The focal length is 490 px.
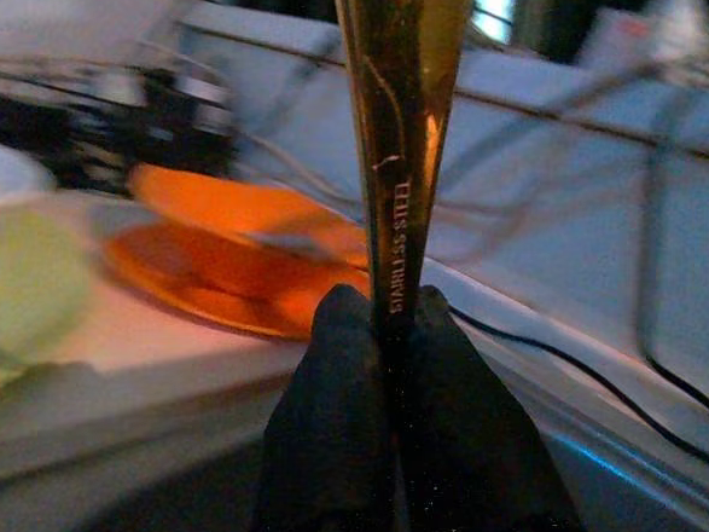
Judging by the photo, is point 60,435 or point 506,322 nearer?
point 60,435

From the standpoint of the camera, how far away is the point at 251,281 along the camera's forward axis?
330 millimetres

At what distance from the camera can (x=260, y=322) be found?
324 millimetres

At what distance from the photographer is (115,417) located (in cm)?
20.8

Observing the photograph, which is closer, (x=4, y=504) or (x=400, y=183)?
(x=400, y=183)

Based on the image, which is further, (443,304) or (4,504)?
(4,504)

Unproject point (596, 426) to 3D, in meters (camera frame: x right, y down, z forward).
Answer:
(0.177, 0.117, 0.358)

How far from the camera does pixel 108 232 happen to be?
0.378 m

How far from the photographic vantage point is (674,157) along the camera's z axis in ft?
1.108

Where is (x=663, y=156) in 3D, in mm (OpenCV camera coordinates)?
(217, -77, 342)

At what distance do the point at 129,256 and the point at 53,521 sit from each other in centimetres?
19.8

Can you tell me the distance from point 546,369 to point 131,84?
559mm

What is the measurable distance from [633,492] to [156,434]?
0.948ft

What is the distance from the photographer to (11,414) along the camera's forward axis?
7.39 inches

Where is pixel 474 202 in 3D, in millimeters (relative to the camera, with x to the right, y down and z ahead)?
(108, -57, 440)

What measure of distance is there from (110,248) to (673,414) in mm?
410

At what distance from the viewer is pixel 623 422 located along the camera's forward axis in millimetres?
359

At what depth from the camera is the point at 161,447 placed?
207mm

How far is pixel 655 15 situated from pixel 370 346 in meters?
0.437

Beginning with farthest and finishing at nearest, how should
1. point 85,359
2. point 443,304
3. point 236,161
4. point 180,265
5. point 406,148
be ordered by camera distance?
point 236,161, point 180,265, point 85,359, point 443,304, point 406,148

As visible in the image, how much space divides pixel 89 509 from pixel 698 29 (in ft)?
1.577

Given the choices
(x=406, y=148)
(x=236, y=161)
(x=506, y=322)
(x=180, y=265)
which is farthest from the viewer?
(x=236, y=161)

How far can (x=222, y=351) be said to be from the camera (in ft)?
0.941
